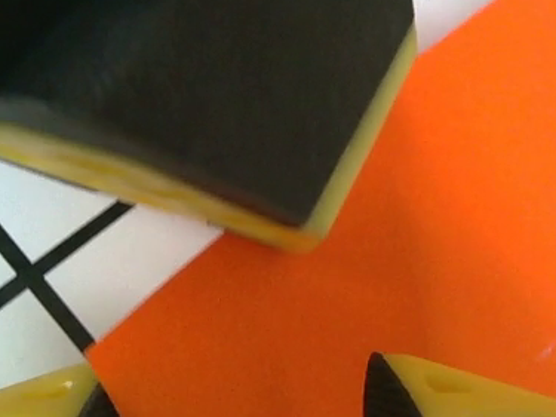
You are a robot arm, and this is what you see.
**Question:** Length of the straight line joining the spot at pixel (332, 120) and the spot at pixel (421, 319), in inches?
**Answer:** 3.8 inches

**Question:** Length of the straight line joining the spot at pixel (402, 66) and the spot at pixel (534, 358), in inches?
**Answer:** 4.5 inches

**Question:** Length of the straight line joining the spot at pixel (55, 162) and the spot at pixel (98, 279), in inches?
**Answer:** 2.8 inches

**Question:** Does the spot at pixel (9, 315) appear closer to the camera than the spot at pixel (402, 66) in this picture? (yes/no)
**Answer:** no

**Question:** Estimate how far from the lens the spot at pixel (55, 162) is. Use inches.
**Answer:** 2.5 inches

**Question:** How far into the scene is the spot at pixel (534, 358), counting from the camera, in inches?
**Answer:** 6.5 inches

**Question:** i need the depth for the spot at pixel (98, 279)
Use inches.
**Answer:** 5.2 inches

